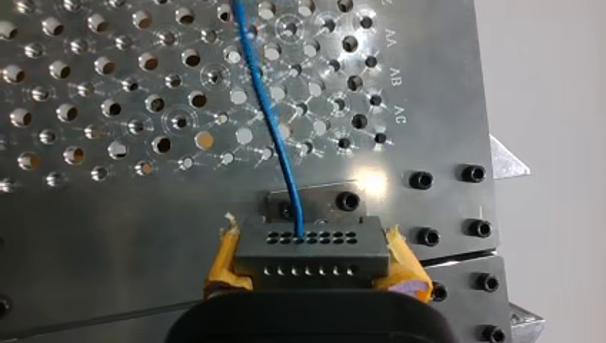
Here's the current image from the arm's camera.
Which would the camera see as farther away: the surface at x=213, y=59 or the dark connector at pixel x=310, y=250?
The surface at x=213, y=59 is further.
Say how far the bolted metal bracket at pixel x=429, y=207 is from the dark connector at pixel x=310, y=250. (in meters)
Roughly 0.135 m in a straight line.
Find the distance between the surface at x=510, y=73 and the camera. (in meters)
Estimated at 0.270 m.
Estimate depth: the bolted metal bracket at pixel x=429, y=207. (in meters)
The bolted metal bracket at pixel x=429, y=207 sits about 0.233 m away.
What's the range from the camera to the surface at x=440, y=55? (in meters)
The camera is 0.232 m from the surface at x=440, y=55.
